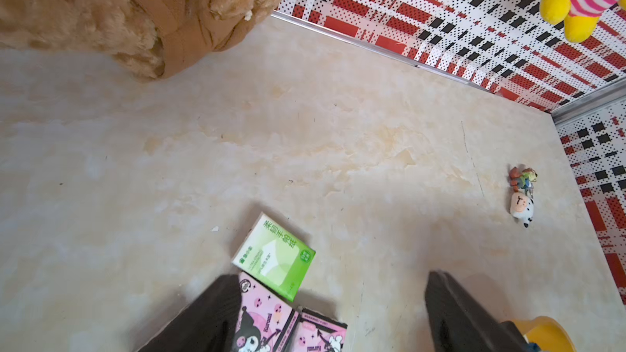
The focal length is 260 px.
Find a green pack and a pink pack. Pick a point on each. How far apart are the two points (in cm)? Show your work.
Green pack: at (272, 255), depth ≈ 27.2 cm
Pink pack: at (267, 318), depth ≈ 25.0 cm
Offset across the image ≈ 4.8 cm
Depth offset = 27.2 − 25.0 = 2.2 cm
Straight-line distance = √(offset across the image² + depth offset²) = √(4.8² + 2.2²) = 5.3 cm
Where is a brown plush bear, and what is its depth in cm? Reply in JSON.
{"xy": [156, 12], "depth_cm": 23.9}
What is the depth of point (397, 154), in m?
0.43
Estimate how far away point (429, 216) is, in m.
0.41
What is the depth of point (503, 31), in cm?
53.5
